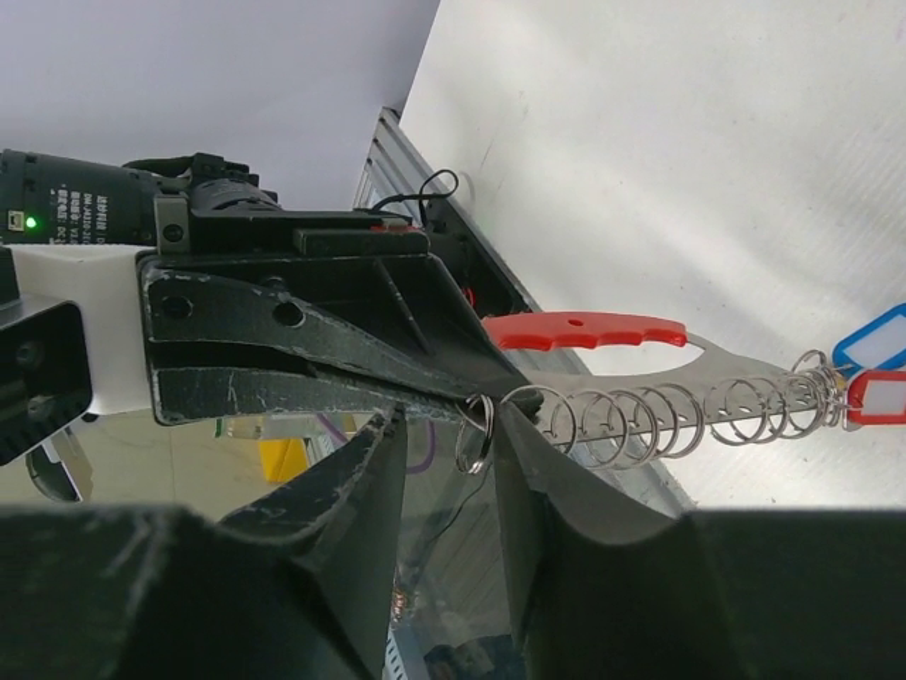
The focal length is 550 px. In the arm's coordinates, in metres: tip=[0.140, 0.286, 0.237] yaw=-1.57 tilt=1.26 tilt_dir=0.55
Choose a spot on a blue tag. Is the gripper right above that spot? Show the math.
Blue tag: at (875, 346)
Going straight down, the gripper lands at: (836, 397)
Offset right in the image ≈ 0.017 m
Offset up in the image ≈ 0.024 m
Image right, in the arm's axes = (cos(yaw), sin(yaw)) = (cos(-1.57), sin(-1.57)) = (0.001, -1.000)
Image up, in the arm's axes = (-sin(yaw), cos(yaw)) = (1.000, 0.001)
Move = offset right * image right + offset up * image up = 0.017 * (0.001, -1.000) + 0.024 * (1.000, 0.001) = (0.024, -0.017) m
Target = tip + move = (0.140, 0.286) + (0.024, -0.017) = (0.164, 0.269) m
Distance to move = sqrt(0.024^2 + (-0.017)^2) = 0.029 m
Lined up (within 0.02 m)? 0.029 >= 0.02, so no
